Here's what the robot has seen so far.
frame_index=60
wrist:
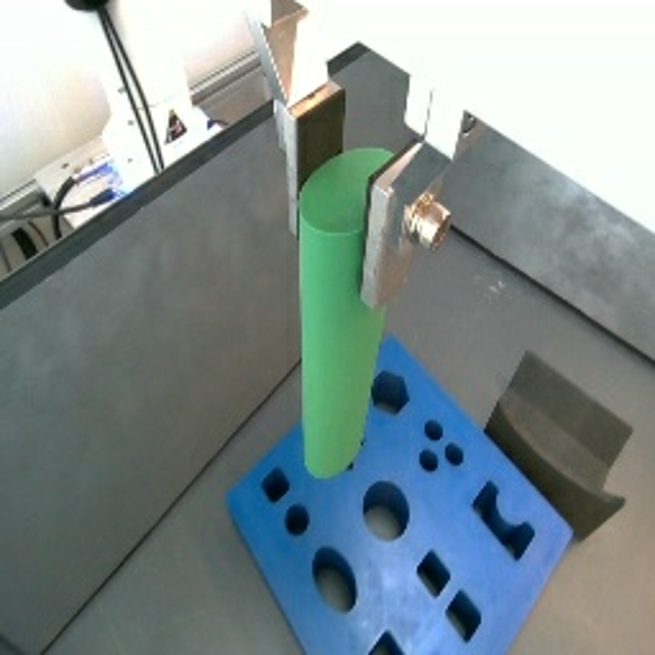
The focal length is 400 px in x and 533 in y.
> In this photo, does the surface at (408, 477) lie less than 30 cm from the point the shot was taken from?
nope
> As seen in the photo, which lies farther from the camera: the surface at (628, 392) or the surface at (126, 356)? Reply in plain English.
Out of the surface at (628, 392) and the surface at (126, 356), the one further from the camera is the surface at (628, 392).
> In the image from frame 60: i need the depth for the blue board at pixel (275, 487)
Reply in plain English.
The blue board at pixel (275, 487) sits 41.0 cm from the camera.
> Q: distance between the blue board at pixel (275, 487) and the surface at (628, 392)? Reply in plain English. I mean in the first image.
Measured in 3D, the distance from the blue board at pixel (275, 487) to the surface at (628, 392) is 43.3 cm.
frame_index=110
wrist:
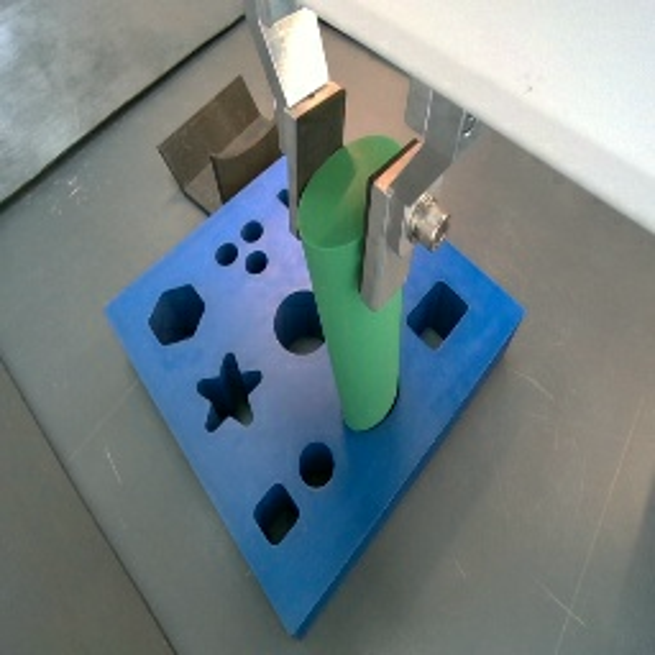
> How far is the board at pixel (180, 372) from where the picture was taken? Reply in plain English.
The board at pixel (180, 372) sits 28.4 cm from the camera.
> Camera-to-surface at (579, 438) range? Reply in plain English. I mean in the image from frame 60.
Along the camera's viewing axis, the surface at (579, 438) is 44.6 cm out.
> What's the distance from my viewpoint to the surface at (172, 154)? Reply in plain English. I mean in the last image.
Seen from the camera, the surface at (172, 154) lies at a depth of 41.9 cm.
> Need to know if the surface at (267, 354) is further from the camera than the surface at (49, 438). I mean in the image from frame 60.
yep
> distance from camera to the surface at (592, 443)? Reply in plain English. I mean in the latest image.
The depth at the surface at (592, 443) is 29.9 cm.
